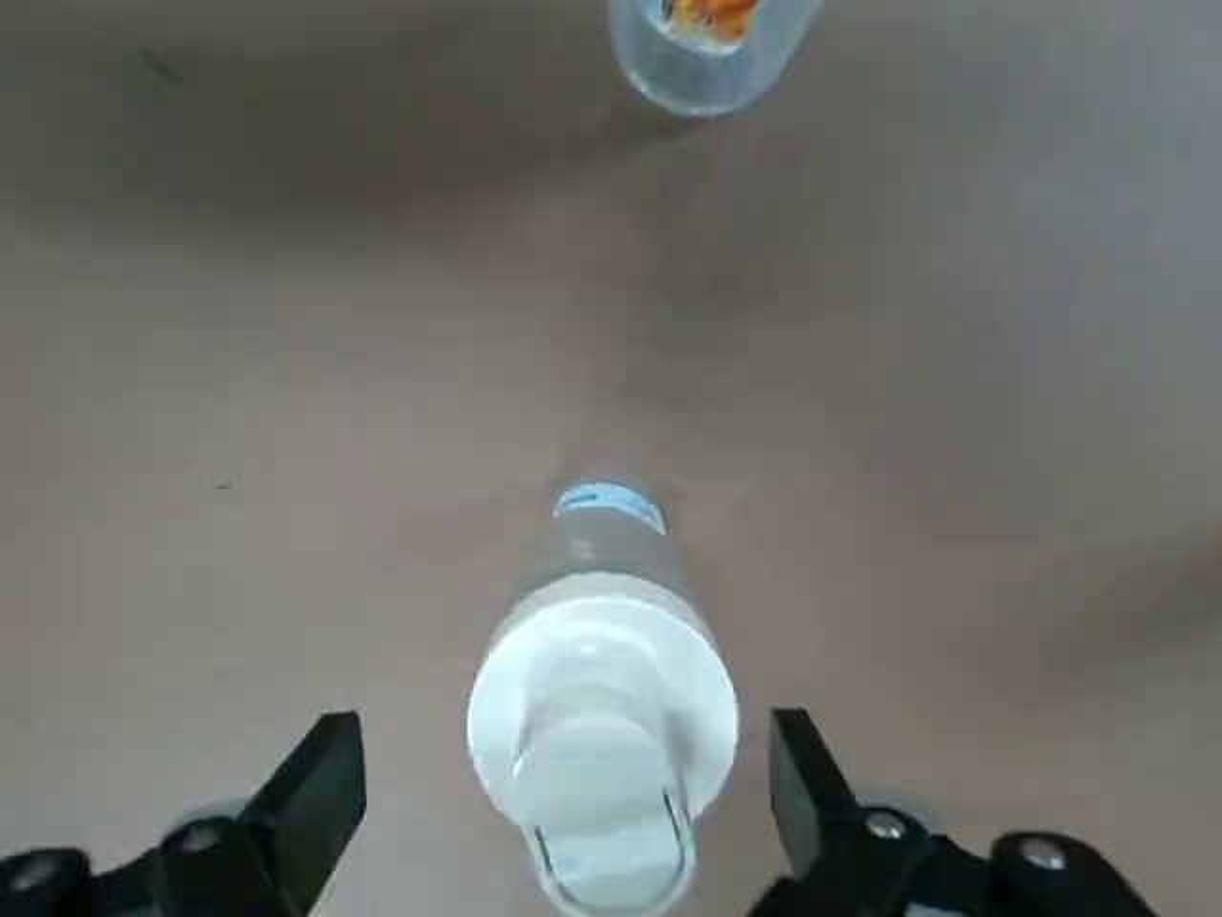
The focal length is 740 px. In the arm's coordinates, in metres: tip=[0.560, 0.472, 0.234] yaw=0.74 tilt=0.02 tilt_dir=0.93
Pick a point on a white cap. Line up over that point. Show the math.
White cap: at (602, 717)
Going straight down, the gripper lands at: (573, 720)
Error right in the image ≈ 0.006 m
Error up in the image ≈ 0.017 m
Image right, in the arm's axes = (cos(yaw), sin(yaw)) = (cos(0.74), sin(0.74)) = (0.738, 0.674)
Image up, in the arm's axes = (-sin(yaw), cos(yaw)) = (-0.674, 0.738)
Move = error right × image right + error up × image up = 0.006 × (0.738, 0.674) + 0.017 × (-0.674, 0.738) = (-0.007, 0.017) m
New position = tip + move = (0.560, 0.472) + (-0.007, 0.017) = (0.553, 0.489) m
Distance to move = √((-0.007)² + 0.017²) = 0.018 m
Lined up already (within 0.02 m)? 0.018 < 0.02, so yes
